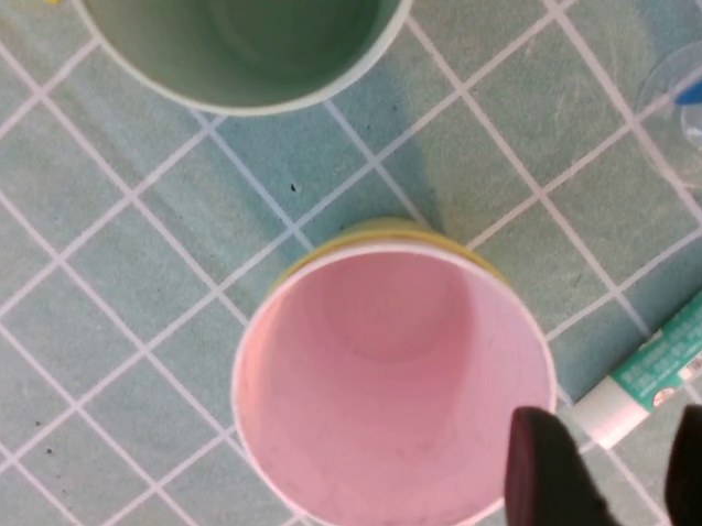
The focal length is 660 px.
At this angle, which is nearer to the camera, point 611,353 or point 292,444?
point 292,444

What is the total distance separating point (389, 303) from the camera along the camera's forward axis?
0.277 metres

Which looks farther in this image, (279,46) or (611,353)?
(611,353)

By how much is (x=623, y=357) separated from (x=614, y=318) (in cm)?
1.8

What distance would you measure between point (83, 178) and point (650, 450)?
278mm

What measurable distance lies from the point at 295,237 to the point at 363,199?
33mm

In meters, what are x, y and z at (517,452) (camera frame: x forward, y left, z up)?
(0.099, -0.025, -0.028)

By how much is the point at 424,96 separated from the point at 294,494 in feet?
0.537

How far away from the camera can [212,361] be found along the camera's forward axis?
11.81 inches

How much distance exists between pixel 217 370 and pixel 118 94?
12.6 centimetres

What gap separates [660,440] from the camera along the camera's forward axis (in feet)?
0.999

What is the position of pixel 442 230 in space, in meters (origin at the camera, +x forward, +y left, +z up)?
(0.285, -0.039, 0.014)

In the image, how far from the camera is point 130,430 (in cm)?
30.9

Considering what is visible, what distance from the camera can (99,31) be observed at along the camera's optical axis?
150 millimetres

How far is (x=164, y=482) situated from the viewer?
31.4 cm

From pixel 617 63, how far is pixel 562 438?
21.5 centimetres

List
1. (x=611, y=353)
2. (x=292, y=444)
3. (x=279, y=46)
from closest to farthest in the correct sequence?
1. (x=292, y=444)
2. (x=279, y=46)
3. (x=611, y=353)

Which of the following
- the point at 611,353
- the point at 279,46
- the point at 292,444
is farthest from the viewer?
the point at 611,353

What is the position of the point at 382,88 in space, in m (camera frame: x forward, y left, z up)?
(0.272, -0.013, 0.071)

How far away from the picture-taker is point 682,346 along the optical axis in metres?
0.270

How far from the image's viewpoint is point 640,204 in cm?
28.2

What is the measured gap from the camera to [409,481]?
0.207 meters

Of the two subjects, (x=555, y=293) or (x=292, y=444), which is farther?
(x=555, y=293)
